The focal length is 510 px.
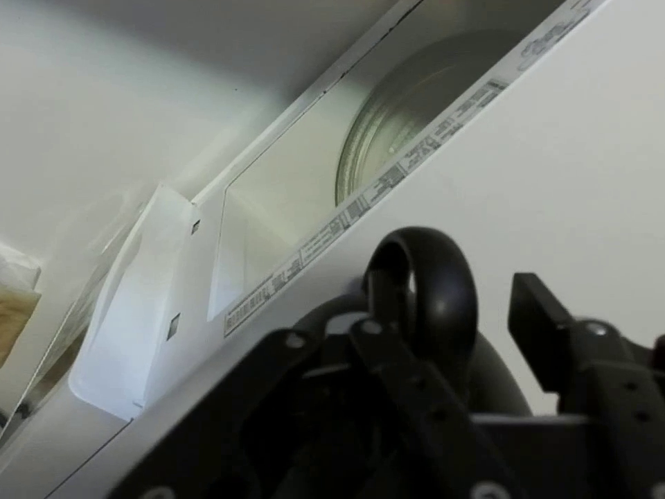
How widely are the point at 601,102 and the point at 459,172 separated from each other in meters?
0.067

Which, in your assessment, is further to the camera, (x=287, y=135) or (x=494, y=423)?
(x=287, y=135)

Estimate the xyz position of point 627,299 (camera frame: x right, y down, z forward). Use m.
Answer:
(0.157, 0.027, 0.262)

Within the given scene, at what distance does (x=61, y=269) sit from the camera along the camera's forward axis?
1.721ft

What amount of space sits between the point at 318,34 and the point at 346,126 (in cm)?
8.8

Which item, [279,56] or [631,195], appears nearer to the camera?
[631,195]

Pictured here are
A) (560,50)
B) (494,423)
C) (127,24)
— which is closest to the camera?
(494,423)

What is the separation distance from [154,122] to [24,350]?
0.285 m

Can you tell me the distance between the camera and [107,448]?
0.251m

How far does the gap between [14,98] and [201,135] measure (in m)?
0.155

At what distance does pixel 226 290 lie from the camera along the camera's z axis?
12.19 inches

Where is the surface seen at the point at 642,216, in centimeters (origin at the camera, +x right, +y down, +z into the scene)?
(15.0, -1.6, 23.9)

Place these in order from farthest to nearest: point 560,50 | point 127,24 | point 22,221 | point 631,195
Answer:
point 22,221
point 127,24
point 631,195
point 560,50

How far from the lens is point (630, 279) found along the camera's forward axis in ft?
0.840

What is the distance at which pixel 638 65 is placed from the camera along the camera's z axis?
0.207 metres

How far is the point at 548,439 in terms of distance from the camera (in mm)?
90

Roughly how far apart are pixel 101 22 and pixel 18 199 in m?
0.182

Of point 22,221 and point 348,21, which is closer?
point 348,21

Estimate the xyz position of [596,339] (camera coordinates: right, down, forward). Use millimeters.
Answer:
(63, 22, 118)

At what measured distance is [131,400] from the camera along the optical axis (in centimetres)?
25.5

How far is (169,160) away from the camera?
1.624 ft

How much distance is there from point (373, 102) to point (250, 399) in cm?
39.4

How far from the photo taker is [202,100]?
476mm
